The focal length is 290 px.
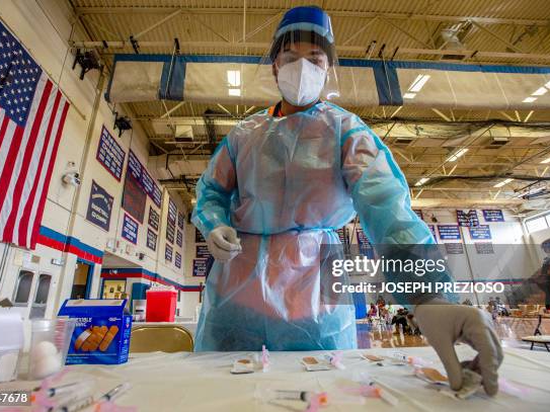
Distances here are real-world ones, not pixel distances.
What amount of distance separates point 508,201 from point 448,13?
849 centimetres

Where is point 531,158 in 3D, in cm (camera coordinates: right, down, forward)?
(707, -132, 821)

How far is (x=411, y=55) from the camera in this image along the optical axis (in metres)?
5.41

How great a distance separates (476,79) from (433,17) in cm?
138

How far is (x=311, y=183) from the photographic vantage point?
0.90 metres

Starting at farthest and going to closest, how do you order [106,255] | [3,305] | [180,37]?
[106,255]
[180,37]
[3,305]

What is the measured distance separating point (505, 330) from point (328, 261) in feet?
27.6

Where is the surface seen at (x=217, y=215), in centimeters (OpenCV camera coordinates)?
(-19, 3, 95)

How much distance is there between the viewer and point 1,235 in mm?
2777

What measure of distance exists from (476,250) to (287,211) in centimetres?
1374

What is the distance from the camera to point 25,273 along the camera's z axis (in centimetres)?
322

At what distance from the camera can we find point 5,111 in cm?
273

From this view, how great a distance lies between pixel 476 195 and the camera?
38.3ft

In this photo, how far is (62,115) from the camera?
3664 millimetres

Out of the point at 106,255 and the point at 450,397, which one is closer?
the point at 450,397

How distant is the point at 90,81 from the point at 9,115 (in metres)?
2.04

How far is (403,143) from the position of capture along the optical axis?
784cm

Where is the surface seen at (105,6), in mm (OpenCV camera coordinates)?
(-2438, -2870, 4034)

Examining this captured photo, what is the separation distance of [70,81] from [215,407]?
4.95 m

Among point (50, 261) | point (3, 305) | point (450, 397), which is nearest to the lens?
point (450, 397)

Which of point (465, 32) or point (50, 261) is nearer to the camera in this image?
point (50, 261)

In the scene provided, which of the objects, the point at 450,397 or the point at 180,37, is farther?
the point at 180,37

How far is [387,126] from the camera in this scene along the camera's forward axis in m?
5.80
